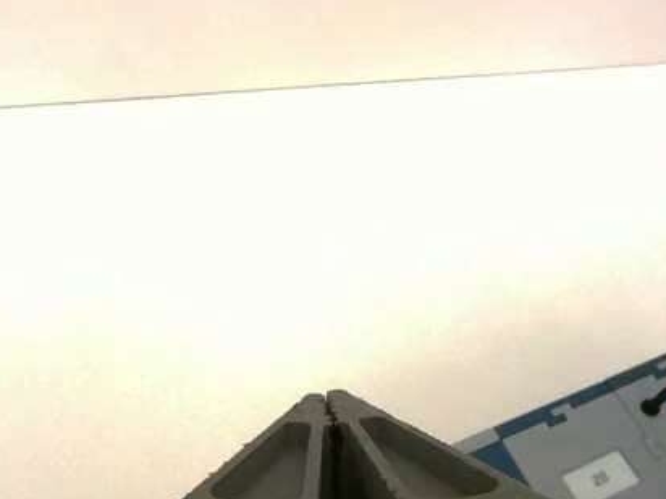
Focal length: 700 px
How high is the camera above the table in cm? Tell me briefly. The lens's height over the table is 52.8cm.
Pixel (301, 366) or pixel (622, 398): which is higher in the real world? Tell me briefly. The one that's higher is pixel (622, 398).
